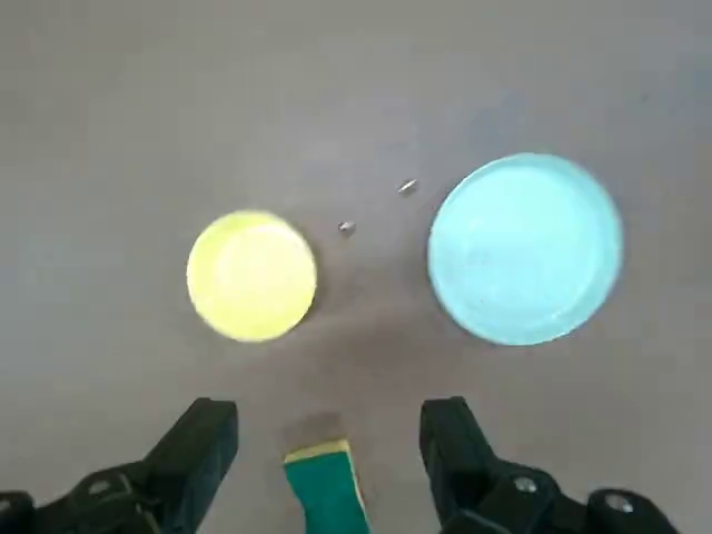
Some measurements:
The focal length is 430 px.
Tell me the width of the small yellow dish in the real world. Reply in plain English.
I'd estimate 0.124 m.
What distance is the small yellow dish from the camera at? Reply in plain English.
Roughly 0.431 m.
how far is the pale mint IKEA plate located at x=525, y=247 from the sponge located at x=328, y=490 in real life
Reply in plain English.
Estimated: 0.318 m.
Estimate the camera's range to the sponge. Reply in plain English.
Estimated at 0.441 m.
